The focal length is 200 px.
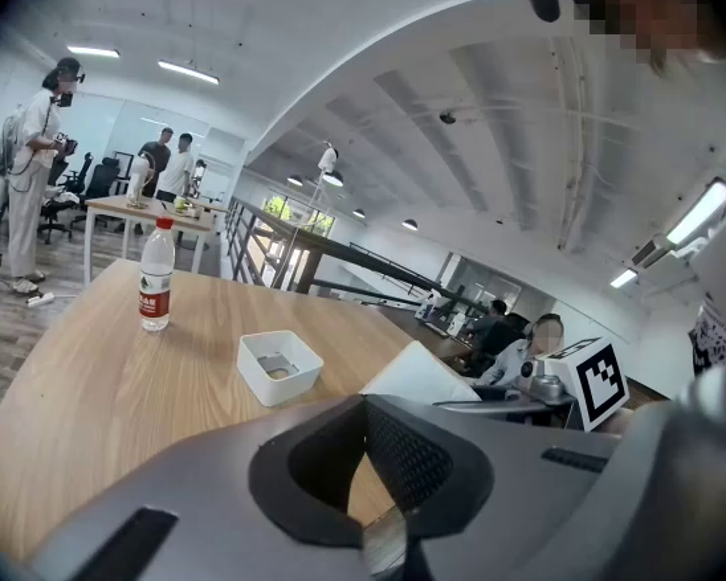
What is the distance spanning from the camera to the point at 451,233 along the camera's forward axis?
5325mm

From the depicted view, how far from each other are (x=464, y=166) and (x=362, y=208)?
11.178ft

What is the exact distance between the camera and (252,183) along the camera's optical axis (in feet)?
16.390

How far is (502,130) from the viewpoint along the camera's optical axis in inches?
82.84

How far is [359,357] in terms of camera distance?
0.585m

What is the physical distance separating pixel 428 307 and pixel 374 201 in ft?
18.316

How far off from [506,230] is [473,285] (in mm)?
1748

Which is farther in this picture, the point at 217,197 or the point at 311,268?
the point at 217,197

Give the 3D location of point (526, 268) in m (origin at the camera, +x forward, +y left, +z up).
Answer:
(4.213, -4.136, 0.604)

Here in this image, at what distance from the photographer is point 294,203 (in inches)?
223.06

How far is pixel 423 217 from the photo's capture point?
18.815 feet

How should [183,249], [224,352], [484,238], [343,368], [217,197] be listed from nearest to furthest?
[224,352] < [343,368] < [183,249] < [217,197] < [484,238]

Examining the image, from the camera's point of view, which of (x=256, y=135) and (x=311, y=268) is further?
(x=256, y=135)

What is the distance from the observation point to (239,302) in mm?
567

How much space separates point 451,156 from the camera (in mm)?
3340

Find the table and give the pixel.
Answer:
(164, 209)

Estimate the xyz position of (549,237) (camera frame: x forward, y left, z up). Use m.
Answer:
(3.903, -4.713, 1.396)

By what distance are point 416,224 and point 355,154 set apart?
2572 millimetres
